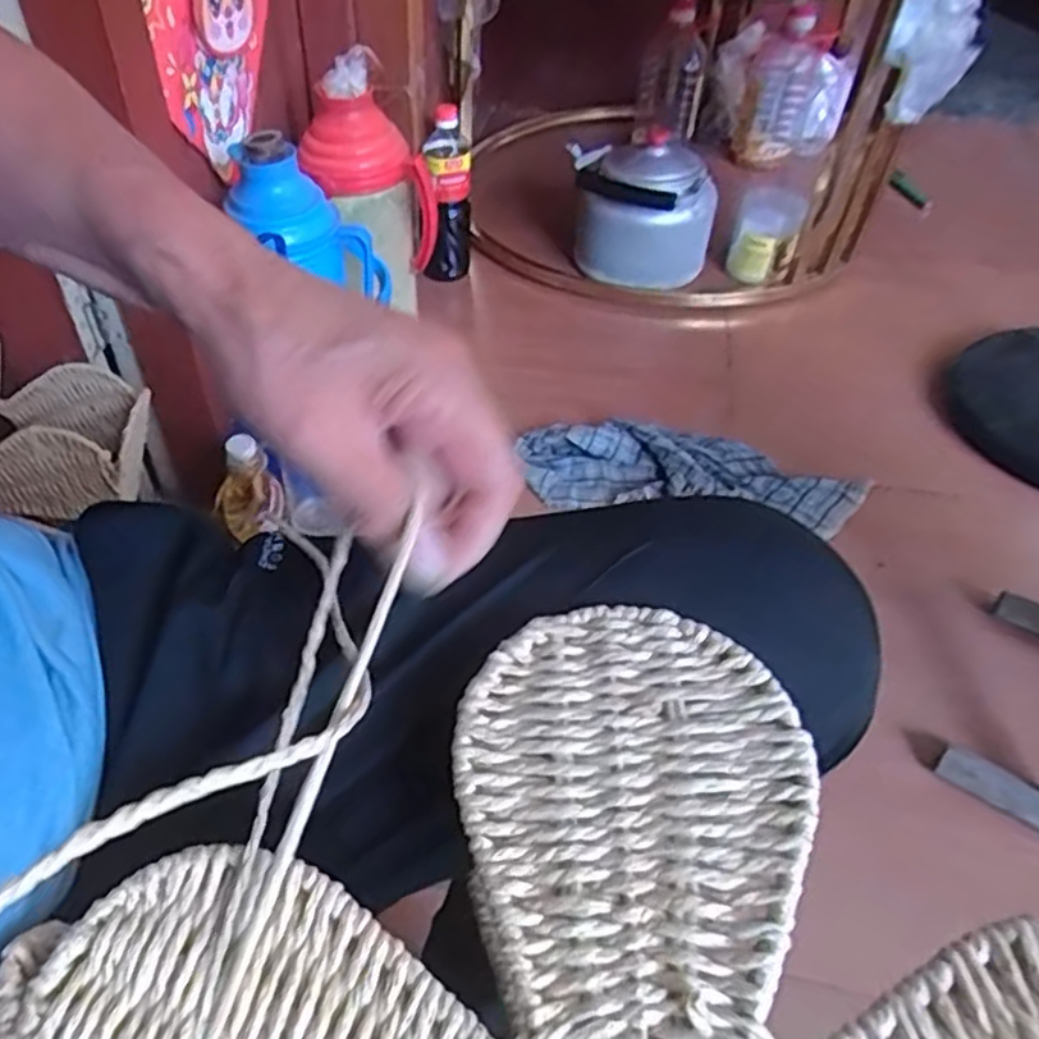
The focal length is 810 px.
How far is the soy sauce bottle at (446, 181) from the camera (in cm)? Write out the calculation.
Endpoints: (446, 102), (449, 282)
Physical size ≈ 29.3 cm
Size in pixels = √((449 - 446)² + (282 - 102)²) = 180 px
Distance = focal length · physical size / size in pixels = 810 · 29.3 / 180 = 131.8 cm
